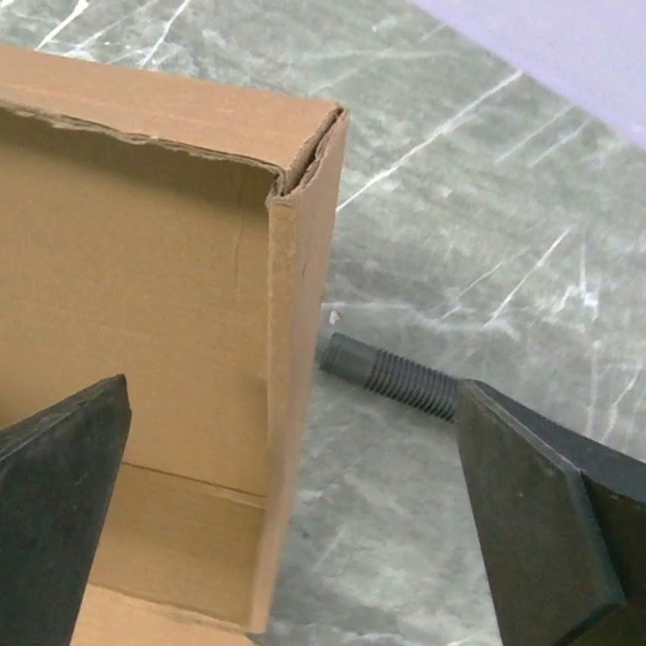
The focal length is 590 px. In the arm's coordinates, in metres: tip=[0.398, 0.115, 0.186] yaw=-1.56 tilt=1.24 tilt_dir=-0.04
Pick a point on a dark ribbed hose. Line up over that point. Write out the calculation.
Dark ribbed hose: pixel (385, 373)
Where the gripper would land: (253, 471)
Offset right in the image: about 0.069 m
Offset up in the image: about 0.051 m
Image right, in the arm's axes = (cos(yaw), sin(yaw)) = (cos(-1.56), sin(-1.56)) = (0.011, -1.000)
Image up, in the arm's axes = (-sin(yaw), cos(yaw)) = (1.000, 0.011)
Move = offset right * image right + offset up * image up = 0.069 * (0.011, -1.000) + 0.051 * (1.000, 0.011) = (0.052, -0.068) m
New position = tip + move = (0.398, 0.115) + (0.052, -0.068) = (0.450, 0.047) m
Distance to move = sqrt(0.052^2 + (-0.068)^2) = 0.086 m
Already lined up (within 0.02 m)? 0.086 >= 0.02, so no
